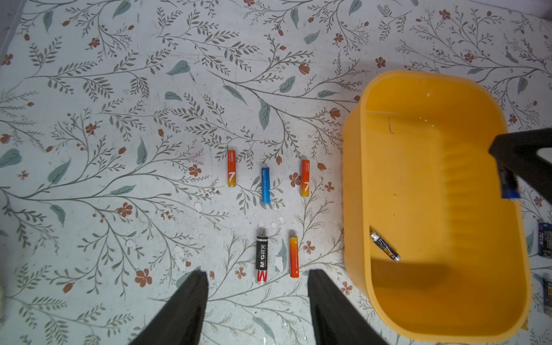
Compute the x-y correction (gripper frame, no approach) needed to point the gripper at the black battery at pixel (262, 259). Left by 0.1 inches / down by 3.7 inches
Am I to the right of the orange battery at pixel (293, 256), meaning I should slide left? No
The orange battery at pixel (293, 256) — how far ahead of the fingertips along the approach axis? 3.8 inches
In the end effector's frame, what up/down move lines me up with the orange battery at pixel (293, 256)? Down by 3.8 inches
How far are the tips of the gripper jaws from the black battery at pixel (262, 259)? 5.1 inches
